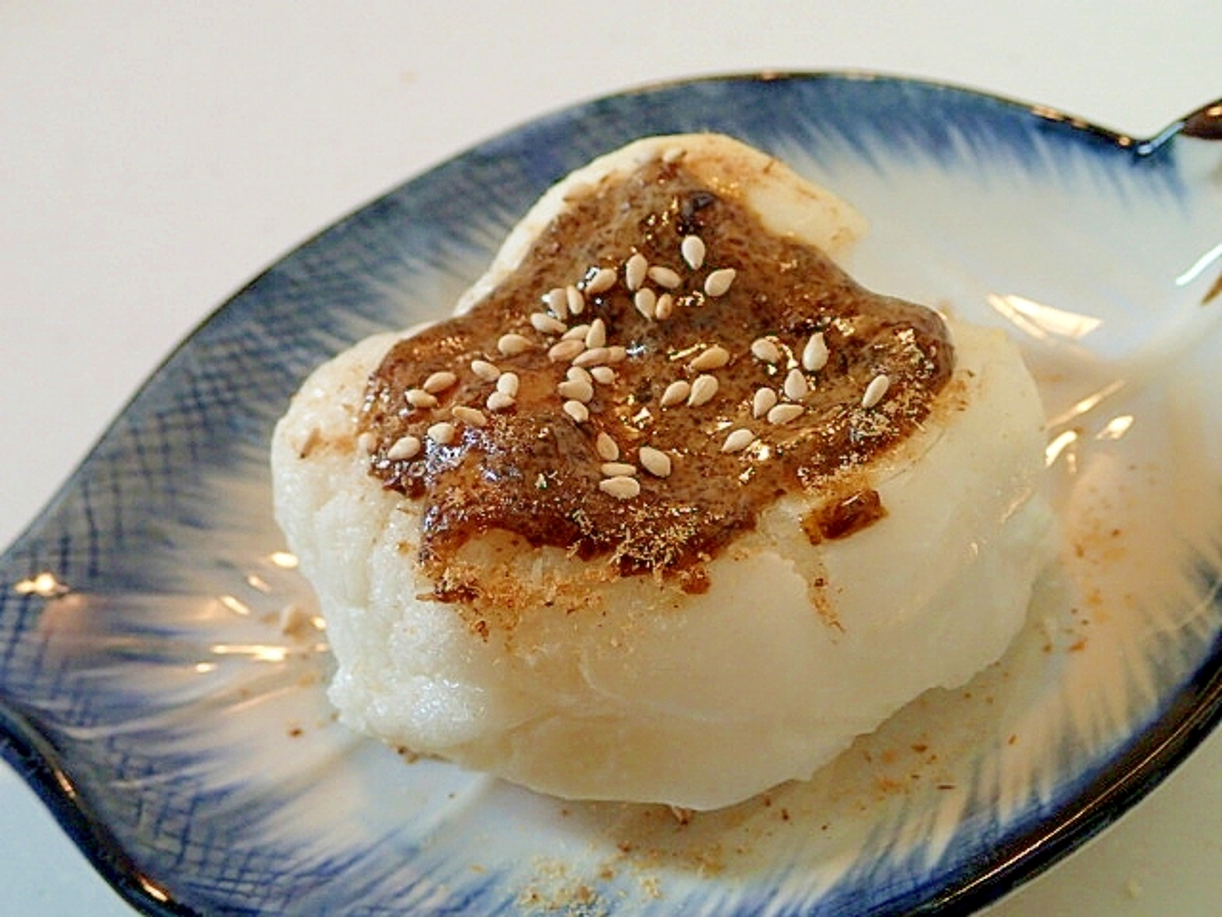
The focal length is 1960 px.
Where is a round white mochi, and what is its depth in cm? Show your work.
Position in the image: (650, 635)
Edge pixels: (329, 635), (1045, 526)
Size in the image = √((1045 − 329)² + (635 − 526)²) = 724 px
Real size ≈ 6.3 cm
Distance = focal length × real size ÷ size in the image = 1960 × 6.3 ÷ 724 = 17.1 cm
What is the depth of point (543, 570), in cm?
16.5
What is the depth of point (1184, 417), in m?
0.19
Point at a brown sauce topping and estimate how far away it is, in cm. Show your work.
Position in the image: (625, 396)
Edge pixels: (367, 442), (946, 333)
Size in the image = √((946 − 367)² + (442 − 333)²) = 589 px
Real size ≈ 5.2 cm
Distance = focal length × real size ÷ size in the image = 1960 × 5.2 ÷ 589 = 17.3 cm
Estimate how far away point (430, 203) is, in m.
0.23
